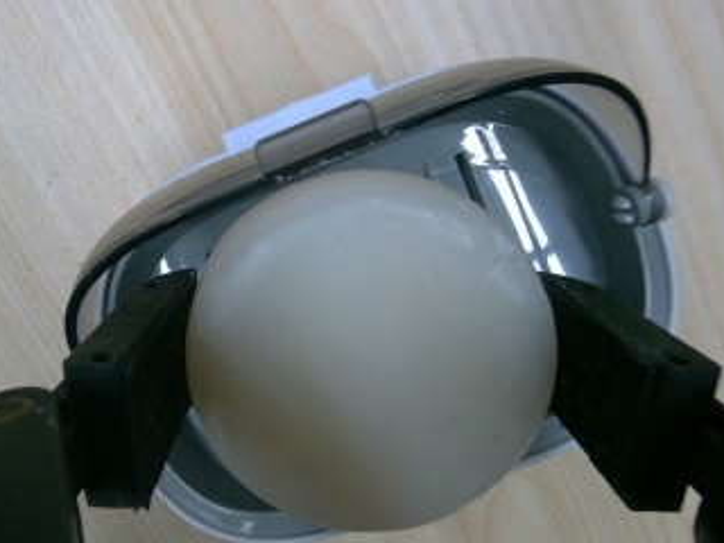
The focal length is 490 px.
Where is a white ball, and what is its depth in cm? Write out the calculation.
Pixel: (372, 322)
Edges: (188, 349), (555, 349)
Apparent size = 555 - 188 = 367 px
Physical size ≈ 6.3 cm
Depth = focal length * physical size / apparent size = 490 * 6.3 / 367 = 8.4 cm
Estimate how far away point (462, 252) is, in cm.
7.8
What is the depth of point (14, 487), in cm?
5.2
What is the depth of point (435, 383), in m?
0.080
